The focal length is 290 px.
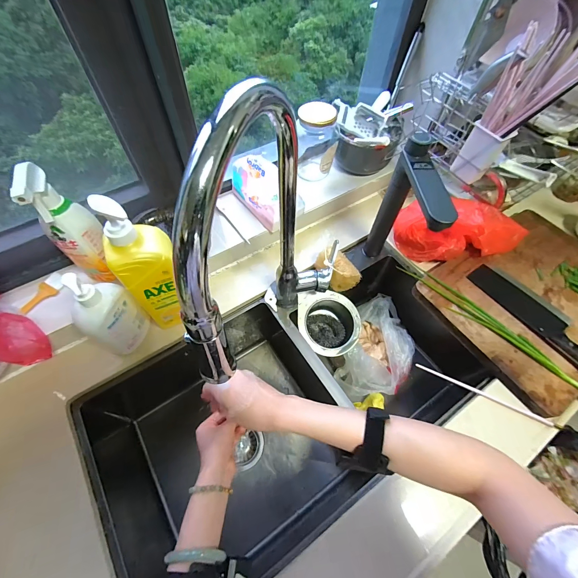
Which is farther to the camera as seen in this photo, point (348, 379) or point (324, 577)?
point (348, 379)

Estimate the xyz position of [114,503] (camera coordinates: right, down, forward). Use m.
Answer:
(-0.275, 0.338, 0.459)

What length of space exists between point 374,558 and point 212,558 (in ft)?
0.749

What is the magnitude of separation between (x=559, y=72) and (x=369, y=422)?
0.599m

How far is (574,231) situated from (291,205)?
30.70 inches

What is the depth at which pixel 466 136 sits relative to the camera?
0.568 metres

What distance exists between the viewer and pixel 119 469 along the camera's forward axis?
0.530 metres

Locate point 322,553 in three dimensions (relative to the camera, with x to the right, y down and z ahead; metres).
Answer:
(0.046, 0.370, 0.408)

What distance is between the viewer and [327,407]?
0.344 m

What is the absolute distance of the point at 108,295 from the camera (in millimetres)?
456

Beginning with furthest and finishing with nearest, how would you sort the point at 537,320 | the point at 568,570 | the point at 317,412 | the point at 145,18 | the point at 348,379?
the point at 348,379
the point at 537,320
the point at 145,18
the point at 317,412
the point at 568,570

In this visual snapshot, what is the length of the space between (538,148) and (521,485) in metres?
0.744

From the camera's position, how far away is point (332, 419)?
13.14 inches

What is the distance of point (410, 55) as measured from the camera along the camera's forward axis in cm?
68.2

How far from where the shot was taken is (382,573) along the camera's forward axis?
1.281 ft

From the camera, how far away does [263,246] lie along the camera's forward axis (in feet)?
2.184

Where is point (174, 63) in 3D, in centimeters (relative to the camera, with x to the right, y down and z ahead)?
(-17.8, -34.9, 45.2)

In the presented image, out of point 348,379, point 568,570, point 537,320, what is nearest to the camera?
point 568,570

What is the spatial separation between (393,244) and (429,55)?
1.421 ft

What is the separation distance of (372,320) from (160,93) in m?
0.640

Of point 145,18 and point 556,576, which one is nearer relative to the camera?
point 556,576

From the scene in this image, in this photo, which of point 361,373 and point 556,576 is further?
point 361,373

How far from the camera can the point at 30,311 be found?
511mm
